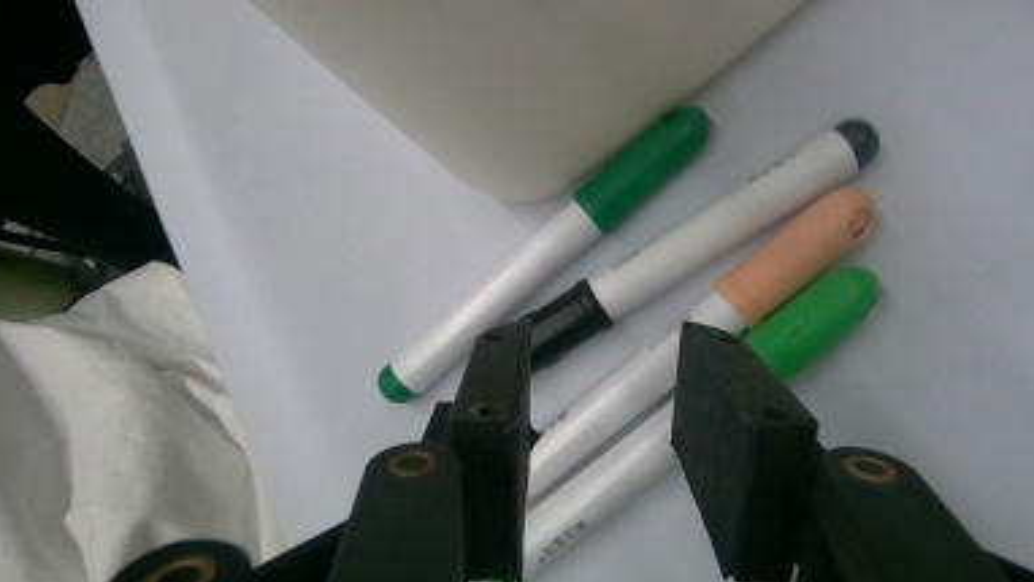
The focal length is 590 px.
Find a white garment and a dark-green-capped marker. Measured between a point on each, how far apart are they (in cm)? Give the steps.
White garment: at (115, 475), depth ≈ 28.7 cm
Dark-green-capped marker: at (659, 152), depth ≈ 17.9 cm
Gap in the image plane ≈ 27.7 cm
Depth gap = 28.7 − 17.9 = 10.8 cm
Total distance = √(gap in the image plane² + depth gap²) = √(27.7² + 10.8²) = 29.7 cm
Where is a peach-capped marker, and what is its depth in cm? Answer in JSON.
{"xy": [832, 226], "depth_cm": 15.7}
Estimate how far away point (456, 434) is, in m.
0.07
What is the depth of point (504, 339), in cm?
10.5
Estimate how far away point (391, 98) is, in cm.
13.6
